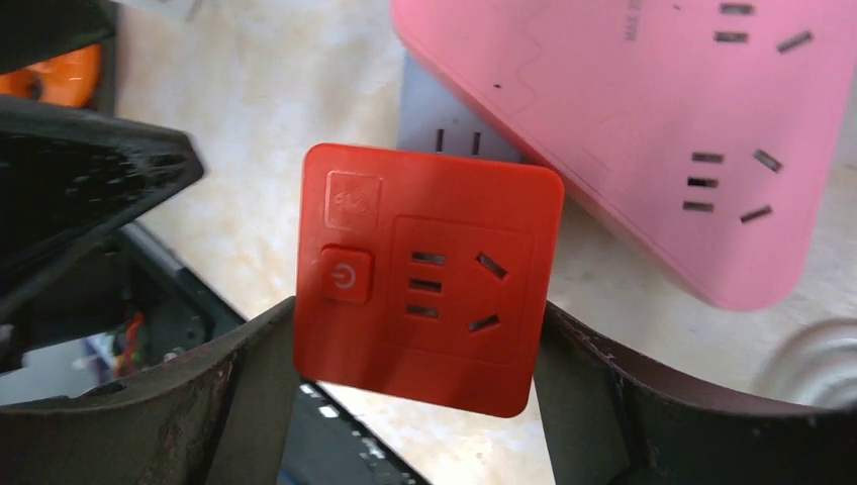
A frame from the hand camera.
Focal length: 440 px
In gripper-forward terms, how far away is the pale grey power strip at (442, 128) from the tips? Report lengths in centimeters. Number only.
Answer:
4.4
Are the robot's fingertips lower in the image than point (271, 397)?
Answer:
no
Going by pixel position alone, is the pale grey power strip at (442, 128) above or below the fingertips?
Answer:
above
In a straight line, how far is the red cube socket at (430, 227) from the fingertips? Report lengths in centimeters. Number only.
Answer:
5.6
